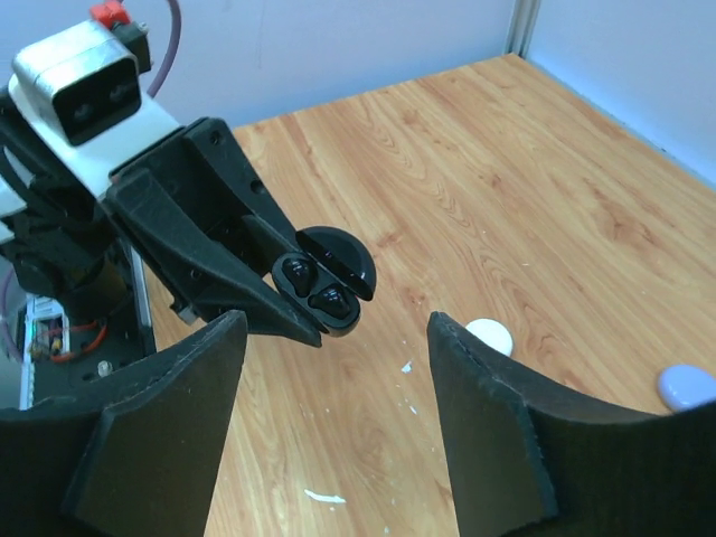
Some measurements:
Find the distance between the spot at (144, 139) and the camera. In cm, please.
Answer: 22.3 centimeters
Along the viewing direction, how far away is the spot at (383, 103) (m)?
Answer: 0.723 meters
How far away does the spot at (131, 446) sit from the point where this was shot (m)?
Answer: 0.073 meters
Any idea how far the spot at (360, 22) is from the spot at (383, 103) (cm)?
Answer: 12.8 centimeters
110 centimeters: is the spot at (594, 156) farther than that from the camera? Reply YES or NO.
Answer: NO
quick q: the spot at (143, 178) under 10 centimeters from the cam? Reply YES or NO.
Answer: NO
